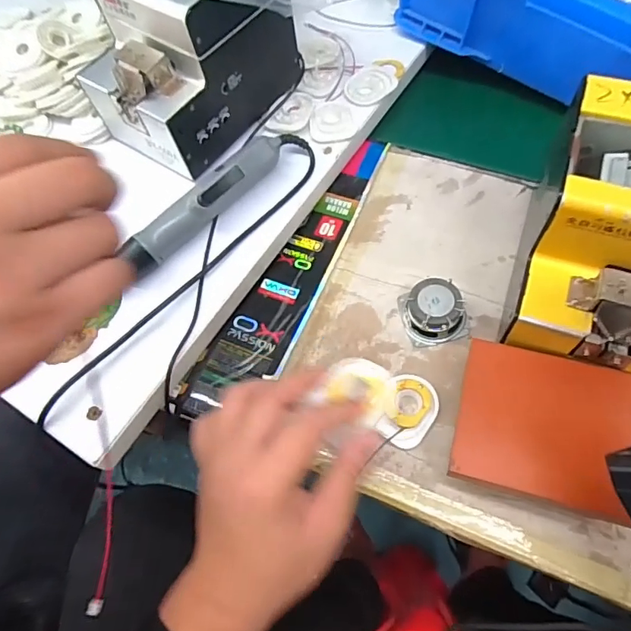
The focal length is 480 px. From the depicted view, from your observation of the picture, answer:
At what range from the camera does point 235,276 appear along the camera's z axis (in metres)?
0.44

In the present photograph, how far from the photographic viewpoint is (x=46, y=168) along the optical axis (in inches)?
8.21

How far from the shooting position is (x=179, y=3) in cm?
37.9

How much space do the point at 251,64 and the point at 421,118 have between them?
0.24m

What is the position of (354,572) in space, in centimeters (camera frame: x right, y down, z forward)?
(5.8, 37.8, 71.8)

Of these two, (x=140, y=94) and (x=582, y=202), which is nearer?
(x=582, y=202)

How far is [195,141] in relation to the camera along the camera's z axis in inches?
17.84

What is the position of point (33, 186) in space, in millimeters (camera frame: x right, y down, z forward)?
(-118, -54, 203)

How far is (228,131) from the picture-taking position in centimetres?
48.2

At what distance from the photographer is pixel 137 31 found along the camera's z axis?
1.431 ft

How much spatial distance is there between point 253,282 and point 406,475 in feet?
0.72

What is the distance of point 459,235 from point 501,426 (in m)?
0.20

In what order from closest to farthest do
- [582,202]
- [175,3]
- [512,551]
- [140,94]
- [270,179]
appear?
[582,202] < [512,551] < [175,3] < [140,94] < [270,179]

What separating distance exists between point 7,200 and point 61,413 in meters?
0.26

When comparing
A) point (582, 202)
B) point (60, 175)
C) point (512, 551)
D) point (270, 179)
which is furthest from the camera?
point (270, 179)

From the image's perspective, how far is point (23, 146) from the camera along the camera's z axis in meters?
0.22

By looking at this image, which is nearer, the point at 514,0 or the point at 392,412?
the point at 392,412

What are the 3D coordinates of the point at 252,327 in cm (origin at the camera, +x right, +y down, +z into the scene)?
(-5.7, 1.1, 44.1)

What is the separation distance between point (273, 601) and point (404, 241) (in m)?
0.32

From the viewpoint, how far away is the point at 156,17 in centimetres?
40.2

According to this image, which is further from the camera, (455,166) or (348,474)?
(455,166)

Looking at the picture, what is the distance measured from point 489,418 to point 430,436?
51 millimetres

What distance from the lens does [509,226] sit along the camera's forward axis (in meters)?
0.46
